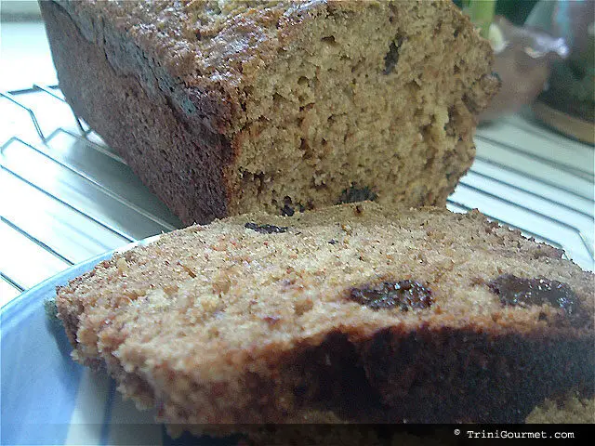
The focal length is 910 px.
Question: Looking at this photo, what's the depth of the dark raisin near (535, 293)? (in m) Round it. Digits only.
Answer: 0.16

